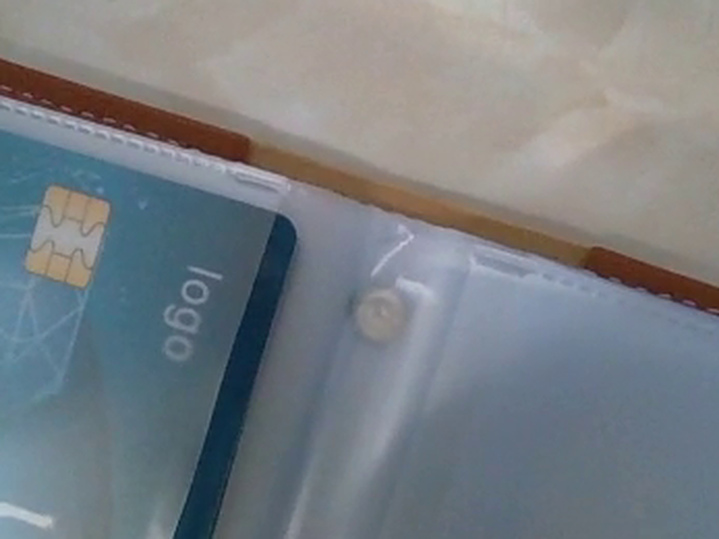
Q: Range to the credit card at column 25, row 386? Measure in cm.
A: That's 9.8cm.
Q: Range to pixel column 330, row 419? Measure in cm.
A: That's 10.2cm.
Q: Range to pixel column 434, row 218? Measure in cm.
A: That's 10.6cm.
